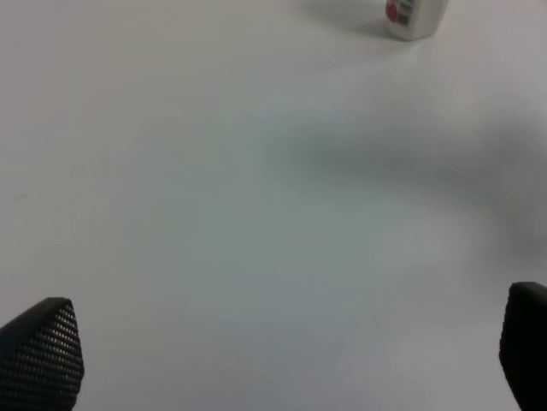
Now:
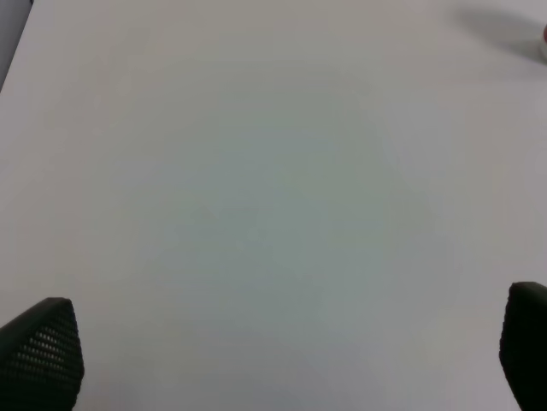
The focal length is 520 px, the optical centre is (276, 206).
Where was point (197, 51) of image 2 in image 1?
[55, 87]
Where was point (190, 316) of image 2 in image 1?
[104, 360]
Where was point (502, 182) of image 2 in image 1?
[379, 155]
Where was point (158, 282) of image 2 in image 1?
hidden
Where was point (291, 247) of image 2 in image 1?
[195, 264]
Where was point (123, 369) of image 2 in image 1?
out of view
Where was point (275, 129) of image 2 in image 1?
[155, 150]
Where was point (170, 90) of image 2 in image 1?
[34, 132]
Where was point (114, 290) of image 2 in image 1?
hidden
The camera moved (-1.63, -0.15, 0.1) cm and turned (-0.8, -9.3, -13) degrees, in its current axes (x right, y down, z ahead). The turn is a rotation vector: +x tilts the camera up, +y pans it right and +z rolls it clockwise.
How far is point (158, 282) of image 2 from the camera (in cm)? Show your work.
In image 1: hidden, so can't triangulate
Depth by eye ≈ 38.8 cm
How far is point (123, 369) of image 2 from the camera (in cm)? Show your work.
In image 1: out of view, so can't triangulate
Depth by eye ≈ 35.4 cm
